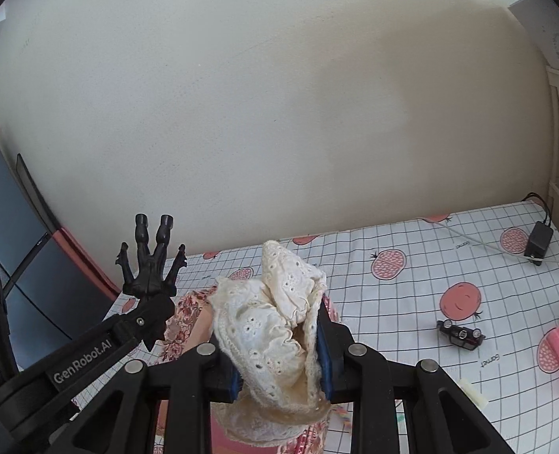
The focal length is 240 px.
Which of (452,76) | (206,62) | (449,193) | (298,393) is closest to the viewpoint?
(298,393)

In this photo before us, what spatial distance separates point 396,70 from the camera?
1.068ft

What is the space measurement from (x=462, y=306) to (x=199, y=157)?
2.036ft

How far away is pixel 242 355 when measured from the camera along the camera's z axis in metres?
0.078

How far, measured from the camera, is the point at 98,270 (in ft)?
4.348

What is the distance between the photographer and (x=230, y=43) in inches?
14.47

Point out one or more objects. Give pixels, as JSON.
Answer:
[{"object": "bunched cream lace cloth", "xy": [274, 317]}]

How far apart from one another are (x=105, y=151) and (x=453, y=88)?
95.9cm

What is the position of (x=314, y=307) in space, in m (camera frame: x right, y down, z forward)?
(0.015, 0.035, 0.100)

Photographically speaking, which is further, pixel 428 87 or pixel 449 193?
pixel 449 193

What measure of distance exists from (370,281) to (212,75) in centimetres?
50.2

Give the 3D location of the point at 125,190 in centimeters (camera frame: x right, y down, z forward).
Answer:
(-54.3, -13.6, 72.6)

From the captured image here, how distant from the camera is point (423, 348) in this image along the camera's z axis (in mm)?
247

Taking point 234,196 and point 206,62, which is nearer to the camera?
point 206,62

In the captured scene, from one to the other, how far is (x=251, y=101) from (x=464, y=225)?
0.481 metres

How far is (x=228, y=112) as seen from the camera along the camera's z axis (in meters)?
0.469

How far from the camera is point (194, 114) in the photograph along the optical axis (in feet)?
1.607

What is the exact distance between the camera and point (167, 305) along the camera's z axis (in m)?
0.153
